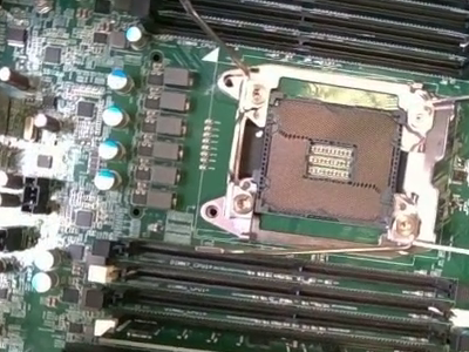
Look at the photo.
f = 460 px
### Assuming grippers parked at each side edge of the image and the closer one picks things up, will the right gripper pick up the processor socket?
yes

### Which vertical edge of the frame is the closest one to the processor socket, left or right?
right

### Turn the image a quarter turn anticlockwise: which of the processor socket or the ram is then nearer the left-hand edge?
the processor socket

